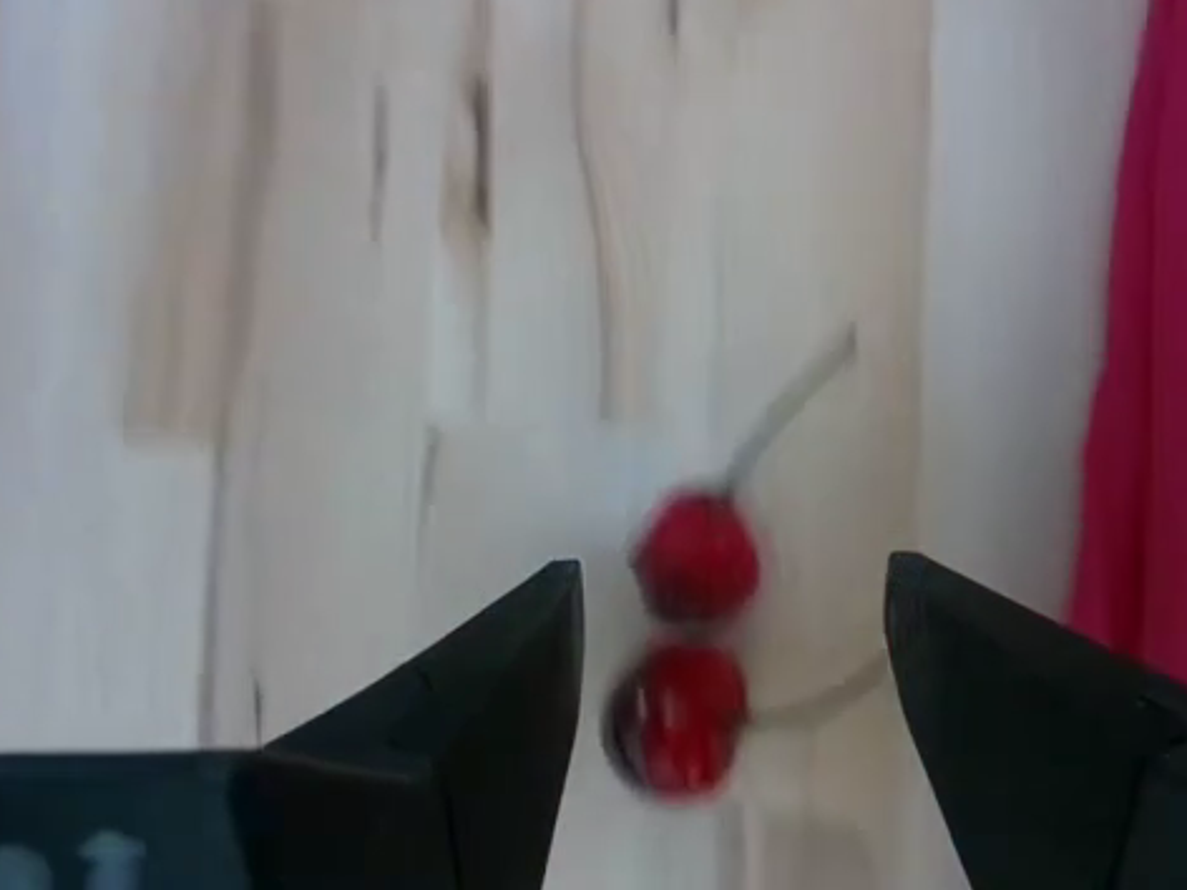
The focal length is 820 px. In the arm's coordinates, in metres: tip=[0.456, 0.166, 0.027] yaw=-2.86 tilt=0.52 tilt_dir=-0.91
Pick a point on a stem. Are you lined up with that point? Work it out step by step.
Stem: pixel (833, 358)
Spot straight below the gripper: (739, 589)
Gap right in the picture ≈ 0.015 m
Gap up in the picture ≈ 0.037 m
Picture right, in the arm's axes = (cos(yaw), sin(yaw)) = (cos(-2.86), sin(-2.86)) = (-0.961, -0.278)
Picture up, in the arm's axes = (-sin(yaw), cos(yaw)) = (0.278, -0.961)
Move = gap right × picture right + gap up × picture up = 0.015 × (-0.961, -0.278) + 0.037 × (0.278, -0.961) = (-0.004, -0.040) m
Goal = tip + move = (0.456, 0.166) + (-0.004, -0.040) = (0.452, 0.126) m
Length of the move = √((-0.004)² + (-0.040)²) = 0.040 m
Lined up (within 0.02 m)? 0.040 ≥ 0.02, so no
